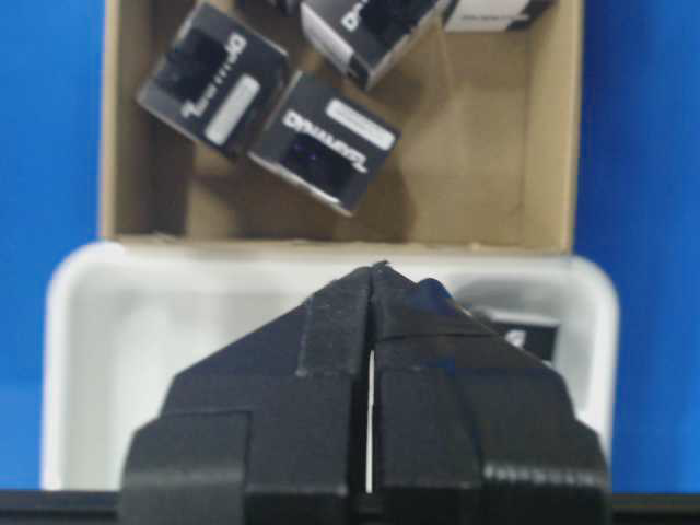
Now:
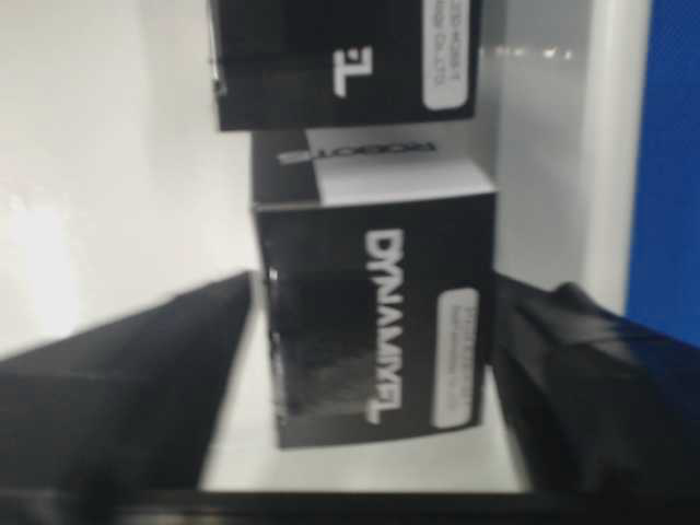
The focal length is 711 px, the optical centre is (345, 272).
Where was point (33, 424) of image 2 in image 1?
on the gripper
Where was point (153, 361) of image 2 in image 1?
on the gripper
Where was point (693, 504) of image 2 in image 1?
on the gripper
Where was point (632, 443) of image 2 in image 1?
on the gripper
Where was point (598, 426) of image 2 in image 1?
on the gripper
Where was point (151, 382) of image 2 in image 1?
on the gripper
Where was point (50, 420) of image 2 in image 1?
on the gripper
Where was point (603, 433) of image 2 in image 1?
on the gripper
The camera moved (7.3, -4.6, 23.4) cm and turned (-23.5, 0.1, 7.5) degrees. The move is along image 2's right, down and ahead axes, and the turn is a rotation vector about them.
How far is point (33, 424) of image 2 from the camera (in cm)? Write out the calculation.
Same point in image 1: it moves with the camera, so can't triangulate
Depth ≈ 8.0 cm
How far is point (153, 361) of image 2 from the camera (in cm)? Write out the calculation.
Same point in image 1: it moves with the camera, so can't triangulate
Depth ≈ 10.0 cm
